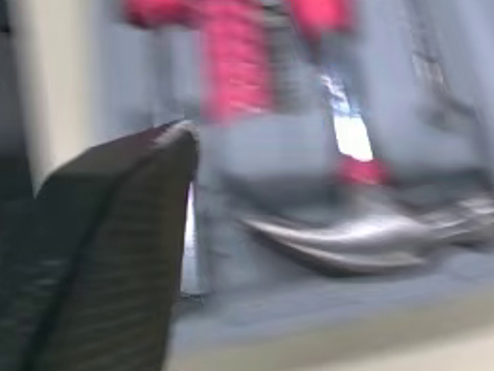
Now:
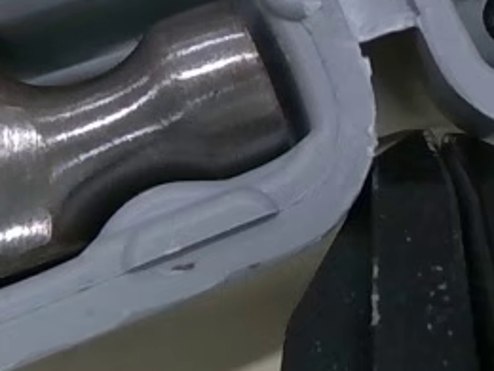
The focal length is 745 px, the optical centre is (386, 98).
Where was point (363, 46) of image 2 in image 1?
out of view
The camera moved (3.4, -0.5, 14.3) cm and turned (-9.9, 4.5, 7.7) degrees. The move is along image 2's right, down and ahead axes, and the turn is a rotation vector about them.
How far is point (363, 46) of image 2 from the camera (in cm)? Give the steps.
In image 1: out of view, so can't triangulate
Estimated depth ~ 8.9 cm
